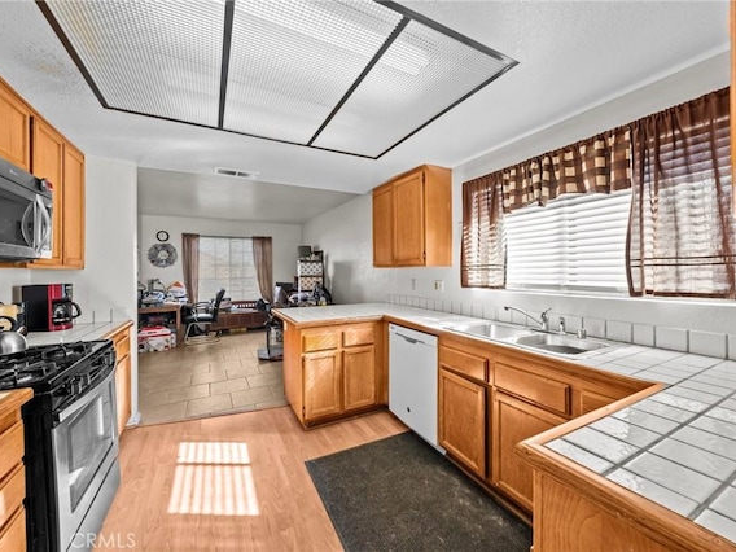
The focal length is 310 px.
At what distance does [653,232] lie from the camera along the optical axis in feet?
5.36

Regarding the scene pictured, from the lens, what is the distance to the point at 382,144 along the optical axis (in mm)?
2344

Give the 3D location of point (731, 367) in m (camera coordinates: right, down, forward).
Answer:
(1.48, 0.37, 1.32)

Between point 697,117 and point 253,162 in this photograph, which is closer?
point 697,117

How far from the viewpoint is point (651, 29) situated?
4.23 feet

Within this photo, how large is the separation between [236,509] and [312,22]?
2.38 meters

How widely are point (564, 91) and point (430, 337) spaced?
1640 mm

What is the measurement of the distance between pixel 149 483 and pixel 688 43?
11.7 feet

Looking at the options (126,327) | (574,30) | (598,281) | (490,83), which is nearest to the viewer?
(574,30)

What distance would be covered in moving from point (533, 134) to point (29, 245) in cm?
309

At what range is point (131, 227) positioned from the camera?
8.37 ft

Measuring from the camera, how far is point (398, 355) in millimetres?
2536

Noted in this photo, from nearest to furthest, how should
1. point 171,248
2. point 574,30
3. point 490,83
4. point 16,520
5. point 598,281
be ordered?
1. point 16,520
2. point 574,30
3. point 490,83
4. point 598,281
5. point 171,248

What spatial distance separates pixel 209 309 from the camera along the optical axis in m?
5.99

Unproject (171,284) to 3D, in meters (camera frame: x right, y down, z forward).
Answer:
(-4.06, 0.17, 6.17)

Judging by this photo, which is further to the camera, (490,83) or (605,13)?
(490,83)

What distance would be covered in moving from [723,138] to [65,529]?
3208 mm

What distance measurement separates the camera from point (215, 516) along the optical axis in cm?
162

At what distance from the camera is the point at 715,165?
4.67 feet

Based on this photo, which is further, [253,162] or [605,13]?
[253,162]

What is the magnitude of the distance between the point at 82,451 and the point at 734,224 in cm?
309

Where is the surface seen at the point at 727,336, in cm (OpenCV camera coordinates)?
(159, 27, 144)

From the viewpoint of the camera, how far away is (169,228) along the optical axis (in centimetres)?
622
